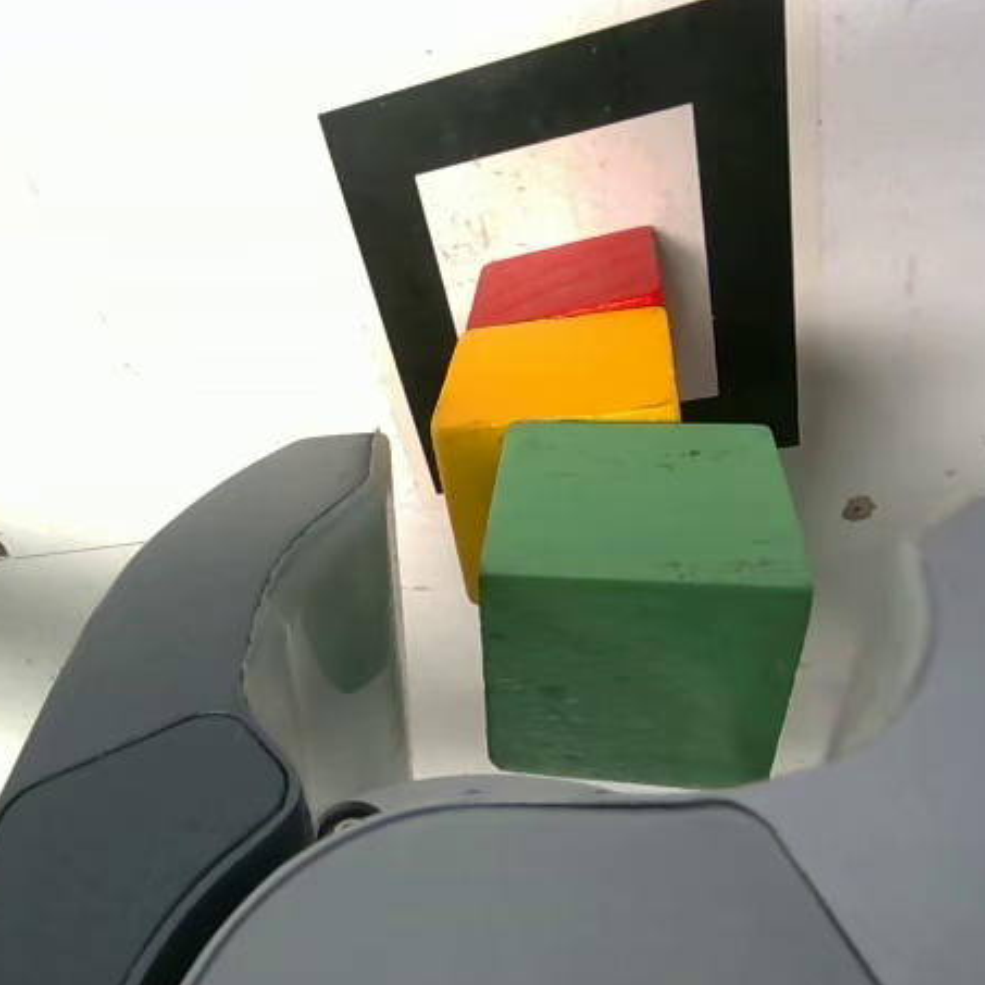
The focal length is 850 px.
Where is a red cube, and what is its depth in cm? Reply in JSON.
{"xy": [575, 275], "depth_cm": 18.3}
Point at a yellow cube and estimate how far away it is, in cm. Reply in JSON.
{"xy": [551, 379], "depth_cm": 15.0}
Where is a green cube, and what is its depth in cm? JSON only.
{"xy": [646, 596], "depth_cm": 10.5}
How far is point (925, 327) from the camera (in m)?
0.193
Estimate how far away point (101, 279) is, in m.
0.229
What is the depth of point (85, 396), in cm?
25.3
